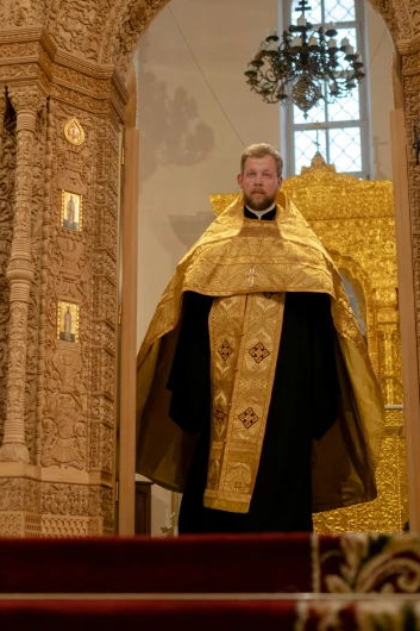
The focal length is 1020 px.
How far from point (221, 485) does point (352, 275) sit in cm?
676

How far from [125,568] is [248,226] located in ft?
12.7

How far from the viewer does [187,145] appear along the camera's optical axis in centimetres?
1421

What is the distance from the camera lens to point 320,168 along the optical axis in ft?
43.4

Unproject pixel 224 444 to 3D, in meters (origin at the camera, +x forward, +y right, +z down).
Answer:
(6.30, 0.09, 0.80)

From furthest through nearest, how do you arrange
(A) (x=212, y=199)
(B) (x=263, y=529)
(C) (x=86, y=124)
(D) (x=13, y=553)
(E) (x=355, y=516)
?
(A) (x=212, y=199) → (E) (x=355, y=516) → (C) (x=86, y=124) → (B) (x=263, y=529) → (D) (x=13, y=553)

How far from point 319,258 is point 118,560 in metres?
3.73

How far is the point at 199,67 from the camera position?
47.8ft

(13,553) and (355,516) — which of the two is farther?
(355,516)

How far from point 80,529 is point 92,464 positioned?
0.47 metres

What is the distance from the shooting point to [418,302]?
702 centimetres

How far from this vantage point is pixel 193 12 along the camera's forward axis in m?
14.7

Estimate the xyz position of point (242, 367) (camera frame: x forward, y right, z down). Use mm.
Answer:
(6406, 201, 324)

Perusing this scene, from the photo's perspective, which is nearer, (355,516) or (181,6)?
(355,516)

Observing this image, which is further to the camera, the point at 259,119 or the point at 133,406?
the point at 259,119

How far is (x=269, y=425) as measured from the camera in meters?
6.29

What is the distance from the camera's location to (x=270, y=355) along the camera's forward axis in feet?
21.0

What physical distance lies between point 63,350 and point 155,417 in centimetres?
82

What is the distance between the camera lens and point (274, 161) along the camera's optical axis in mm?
6621

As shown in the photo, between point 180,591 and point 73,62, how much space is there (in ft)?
16.7

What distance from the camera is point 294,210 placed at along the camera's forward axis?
7.00 metres

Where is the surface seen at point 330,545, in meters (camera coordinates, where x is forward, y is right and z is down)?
(3.18, 0.37, 0.72)

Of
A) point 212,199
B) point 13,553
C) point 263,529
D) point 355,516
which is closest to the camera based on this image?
point 13,553
